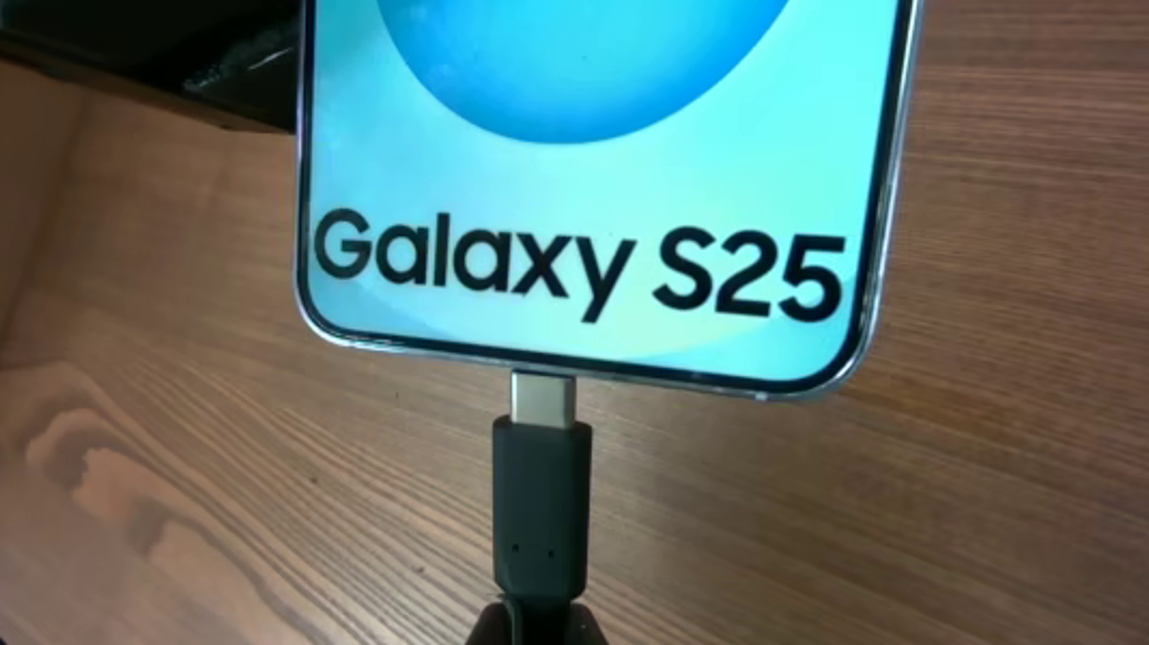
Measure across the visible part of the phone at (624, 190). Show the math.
True size: about 7.1 cm
Endpoints: (300, 181), (891, 198)
Apparent size = sqrt((891 - 300)^2 + (198 - 181)^2) = 591 px
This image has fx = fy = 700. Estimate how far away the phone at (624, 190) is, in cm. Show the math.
Distance from the camera = focal length * true size / apparent size = 700 * 7.1 / 591 = 8.4 cm
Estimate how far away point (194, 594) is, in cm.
48.9
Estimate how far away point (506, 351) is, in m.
0.086
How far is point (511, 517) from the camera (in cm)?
9.2
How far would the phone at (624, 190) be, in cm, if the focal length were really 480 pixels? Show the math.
Distance from the camera = focal length * true size / apparent size = 480 * 7.1 / 591 = 5.8 cm
